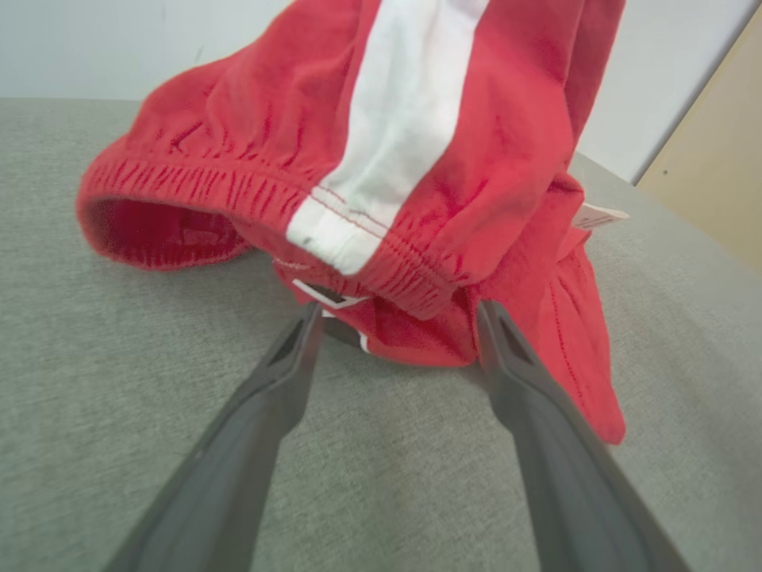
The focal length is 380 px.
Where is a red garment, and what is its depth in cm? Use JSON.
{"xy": [357, 149], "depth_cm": 10.9}
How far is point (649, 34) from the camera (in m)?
0.742
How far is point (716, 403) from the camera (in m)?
0.226
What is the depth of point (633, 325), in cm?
25.4
